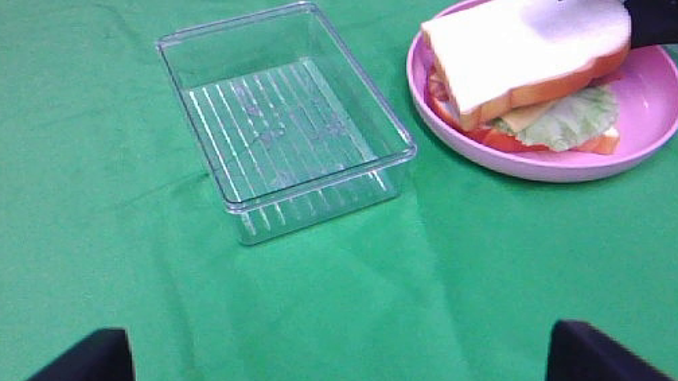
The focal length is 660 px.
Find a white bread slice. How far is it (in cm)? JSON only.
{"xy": [526, 47], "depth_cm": 48.5}
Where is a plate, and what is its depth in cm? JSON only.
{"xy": [650, 90], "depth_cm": 53.1}
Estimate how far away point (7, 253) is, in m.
0.439
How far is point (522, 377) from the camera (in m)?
0.385
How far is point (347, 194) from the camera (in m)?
0.452
